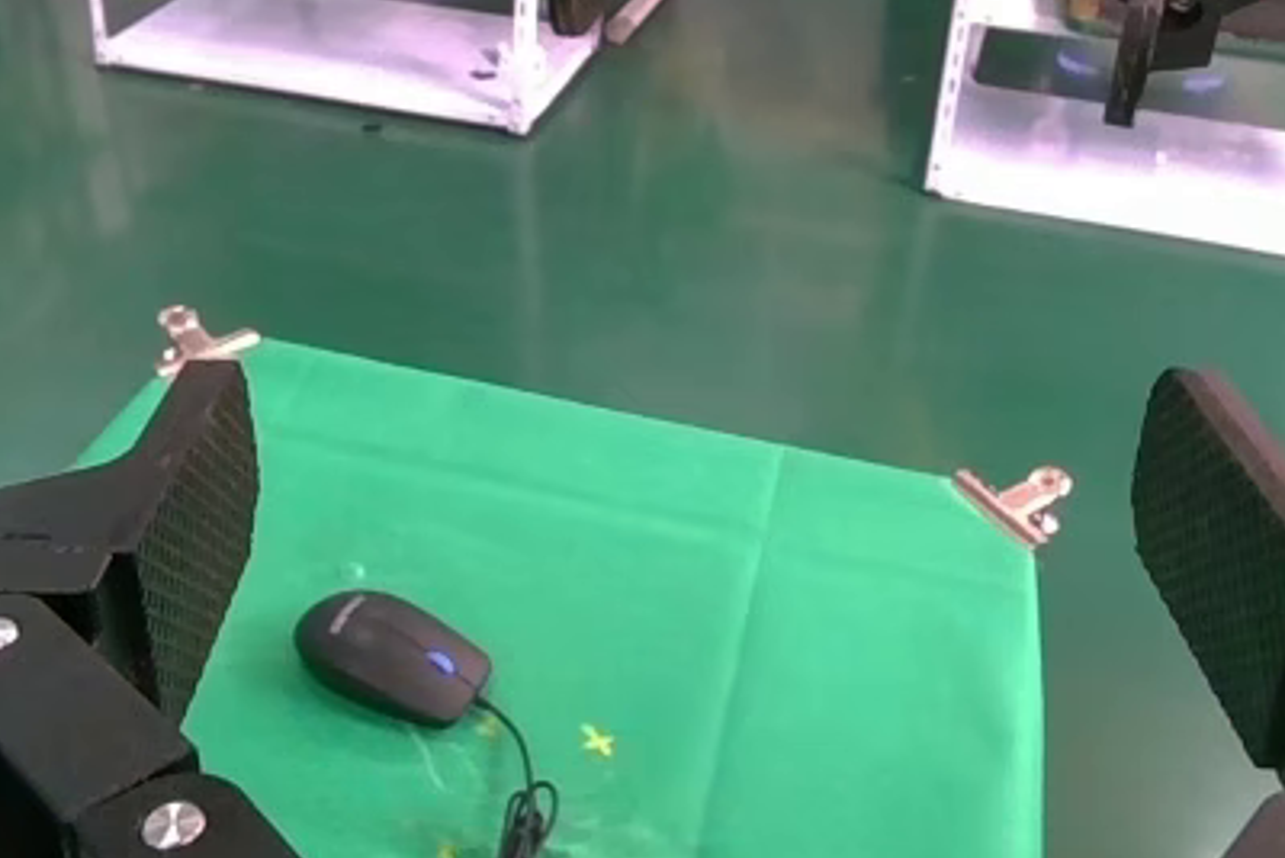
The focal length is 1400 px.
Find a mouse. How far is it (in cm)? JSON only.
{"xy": [393, 660], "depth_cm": 68.1}
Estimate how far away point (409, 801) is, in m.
0.651
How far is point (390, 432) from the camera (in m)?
0.869
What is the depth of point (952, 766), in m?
0.686
